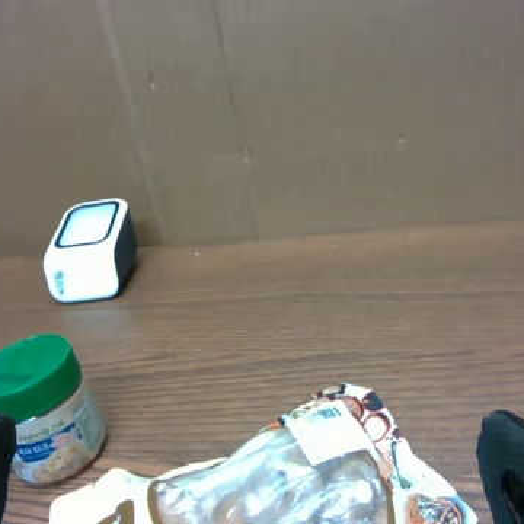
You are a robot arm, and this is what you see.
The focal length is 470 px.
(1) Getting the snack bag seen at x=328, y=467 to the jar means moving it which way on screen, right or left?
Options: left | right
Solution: left
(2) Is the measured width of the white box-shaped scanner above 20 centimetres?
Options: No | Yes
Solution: No
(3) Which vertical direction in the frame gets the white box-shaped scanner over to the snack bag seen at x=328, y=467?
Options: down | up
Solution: down
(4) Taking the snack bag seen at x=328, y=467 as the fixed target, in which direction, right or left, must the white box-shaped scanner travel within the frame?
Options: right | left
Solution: right
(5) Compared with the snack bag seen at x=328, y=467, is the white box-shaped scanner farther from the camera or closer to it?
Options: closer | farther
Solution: farther
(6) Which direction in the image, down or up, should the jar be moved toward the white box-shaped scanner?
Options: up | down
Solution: up
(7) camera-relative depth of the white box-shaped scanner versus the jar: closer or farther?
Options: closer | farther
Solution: farther
